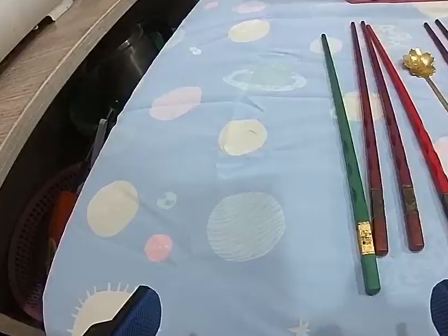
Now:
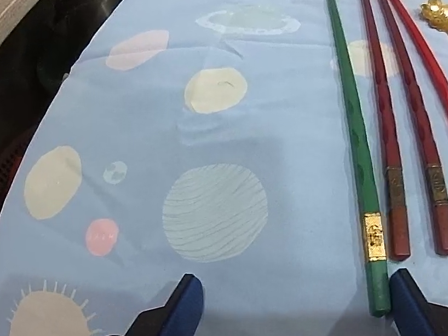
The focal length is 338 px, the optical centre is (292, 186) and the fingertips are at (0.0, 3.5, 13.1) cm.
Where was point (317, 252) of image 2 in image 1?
[322, 250]
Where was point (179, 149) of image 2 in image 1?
[217, 182]
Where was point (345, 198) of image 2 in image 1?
[344, 212]
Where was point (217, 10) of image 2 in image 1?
[239, 69]
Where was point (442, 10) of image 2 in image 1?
[420, 58]
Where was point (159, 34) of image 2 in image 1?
[193, 90]
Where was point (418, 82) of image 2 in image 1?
[397, 123]
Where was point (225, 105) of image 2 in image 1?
[251, 148]
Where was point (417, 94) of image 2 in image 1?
[396, 133]
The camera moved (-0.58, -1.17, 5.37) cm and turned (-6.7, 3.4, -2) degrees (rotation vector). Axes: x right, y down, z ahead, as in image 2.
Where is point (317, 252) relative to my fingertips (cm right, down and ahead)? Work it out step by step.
In image 1: (322, 250)
Lens distortion: small
With the camera's turn undone = (322, 250) rotated by (6.7, -3.4, 2) degrees = (300, 210)
Parallax in y = 210 - 252 = -42 px
Pixels from centre = 210 - 186 = 24 px
Depth = (focal length · move down - pixels from centre · move ahead) / parallax = (338 · (-1.17) - 24 · 5.37) / (-42) = (-395.46 - 128.88) / (-42) = -524.34 / (-42) = 12.5 cm
Right of the camera = (x - centre x) · depth / focal length = (317 - 292) · 12.5 / 338 = 0.9 cm
Down from the camera = (y - centre y) · depth / focal length = (252 - 186) · 12.5 / 338 = 2.4 cm
Offset = (right, down, depth) - fingertips = (0.9, 2.4, 12.5) - (0.0, 3.5, 13.1) = (0.9, -1.1, -0.6) cm
Between the fingers? maybe
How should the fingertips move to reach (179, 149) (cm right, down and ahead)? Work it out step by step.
In image 1: (217, 182)
Lens distortion: too large to triangulate
Depth ≈ 15.8 cm
Right of the camera ≈ -5.5 cm
Down from the camera ≈ -1.8 cm
Offset = (right, down, depth) - fingertips = (-5.5, -1.8, 15.8) - (0.0, 3.5, 13.1) = (-5.5, -5.3, 2.7) cm
Between the fingers? no
